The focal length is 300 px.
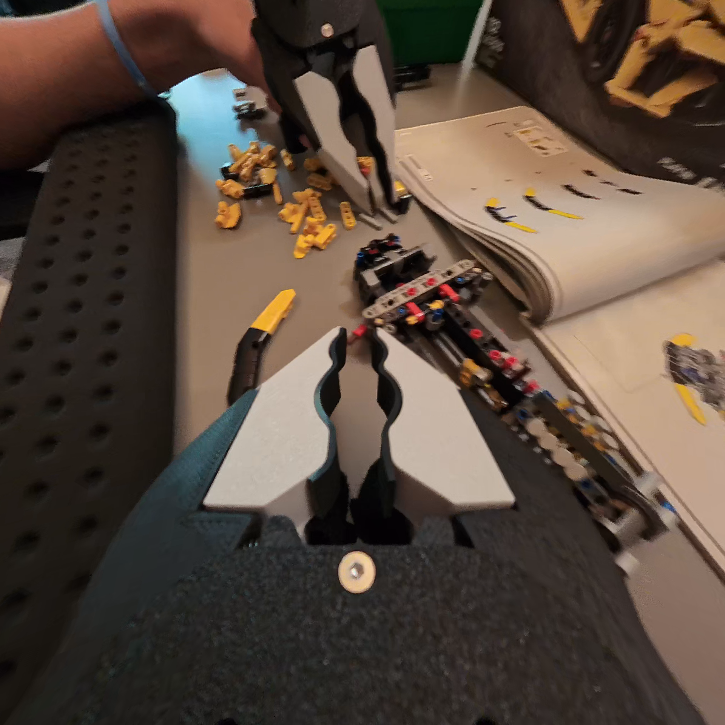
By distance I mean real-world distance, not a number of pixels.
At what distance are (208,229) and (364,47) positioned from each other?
17.5 centimetres

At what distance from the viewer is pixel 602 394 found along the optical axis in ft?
0.633

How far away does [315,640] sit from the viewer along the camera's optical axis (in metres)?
0.042

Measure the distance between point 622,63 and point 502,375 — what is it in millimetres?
348

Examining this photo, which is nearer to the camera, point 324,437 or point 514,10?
point 324,437

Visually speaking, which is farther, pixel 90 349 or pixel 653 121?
pixel 653 121

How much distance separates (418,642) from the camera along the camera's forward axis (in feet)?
0.139

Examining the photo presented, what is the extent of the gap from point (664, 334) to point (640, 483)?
12.2 centimetres

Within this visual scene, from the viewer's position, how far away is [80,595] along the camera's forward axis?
0.405 feet

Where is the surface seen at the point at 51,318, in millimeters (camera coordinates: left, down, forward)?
(187, -27, 182)

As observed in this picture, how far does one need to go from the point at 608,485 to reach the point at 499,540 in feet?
0.436

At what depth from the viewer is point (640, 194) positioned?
249mm

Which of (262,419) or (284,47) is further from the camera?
(284,47)

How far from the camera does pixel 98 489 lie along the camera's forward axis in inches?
5.57

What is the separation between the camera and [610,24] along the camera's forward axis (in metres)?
0.278

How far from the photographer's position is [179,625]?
4.4cm

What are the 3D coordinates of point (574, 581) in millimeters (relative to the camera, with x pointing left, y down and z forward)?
(-36, 37, 52)

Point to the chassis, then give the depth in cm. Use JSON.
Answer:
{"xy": [477, 335], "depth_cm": 17.3}

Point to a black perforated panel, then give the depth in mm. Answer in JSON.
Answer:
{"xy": [78, 313], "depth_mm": 184}
